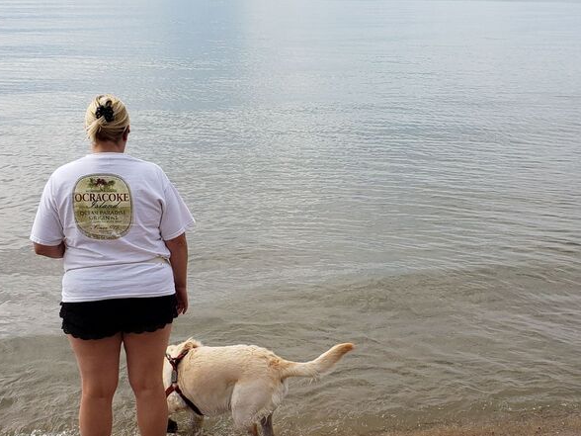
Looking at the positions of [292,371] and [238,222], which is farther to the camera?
[238,222]

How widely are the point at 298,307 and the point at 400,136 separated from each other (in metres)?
8.77

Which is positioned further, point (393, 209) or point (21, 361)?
point (393, 209)

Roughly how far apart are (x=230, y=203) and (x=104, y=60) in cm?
2176

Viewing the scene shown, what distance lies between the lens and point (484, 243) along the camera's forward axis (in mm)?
8501

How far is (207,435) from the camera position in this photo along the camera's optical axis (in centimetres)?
479

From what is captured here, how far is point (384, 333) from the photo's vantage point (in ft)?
20.7

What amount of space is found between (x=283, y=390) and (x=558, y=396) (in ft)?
6.84

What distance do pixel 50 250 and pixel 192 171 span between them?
28.2ft

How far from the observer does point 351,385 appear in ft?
17.7

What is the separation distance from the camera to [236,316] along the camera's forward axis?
6.76 metres

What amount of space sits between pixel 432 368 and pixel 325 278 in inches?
84.3

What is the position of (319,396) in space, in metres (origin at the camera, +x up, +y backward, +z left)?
(-1.25, -5.23, -0.21)

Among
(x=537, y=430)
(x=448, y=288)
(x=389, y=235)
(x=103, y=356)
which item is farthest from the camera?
(x=389, y=235)

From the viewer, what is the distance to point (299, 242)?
874 centimetres

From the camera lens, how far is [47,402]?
5.31 metres

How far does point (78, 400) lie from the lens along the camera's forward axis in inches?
211

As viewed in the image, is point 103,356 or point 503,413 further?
point 503,413

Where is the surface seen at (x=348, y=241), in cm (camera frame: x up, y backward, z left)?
(-28, -873, -68)

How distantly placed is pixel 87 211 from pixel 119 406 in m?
2.03

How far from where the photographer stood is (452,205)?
33.2ft

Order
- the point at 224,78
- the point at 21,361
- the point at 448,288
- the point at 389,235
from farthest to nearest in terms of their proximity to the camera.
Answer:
1. the point at 224,78
2. the point at 389,235
3. the point at 448,288
4. the point at 21,361

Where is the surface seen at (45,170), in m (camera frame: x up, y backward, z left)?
(0.76, -12.19, 3.88)
